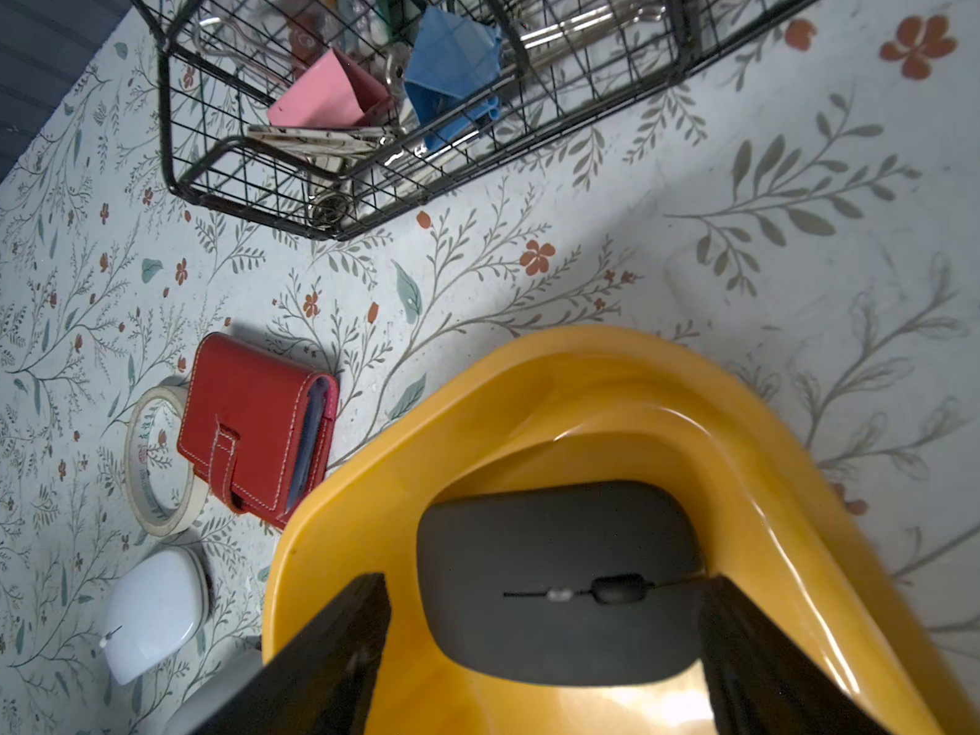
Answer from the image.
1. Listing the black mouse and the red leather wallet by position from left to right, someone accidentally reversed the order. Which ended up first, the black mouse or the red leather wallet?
the black mouse
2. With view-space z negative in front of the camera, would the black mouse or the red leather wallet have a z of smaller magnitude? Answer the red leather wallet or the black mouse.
the black mouse
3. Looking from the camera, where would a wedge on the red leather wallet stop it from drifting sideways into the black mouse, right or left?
right
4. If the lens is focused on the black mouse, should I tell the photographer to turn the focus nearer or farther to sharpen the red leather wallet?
farther
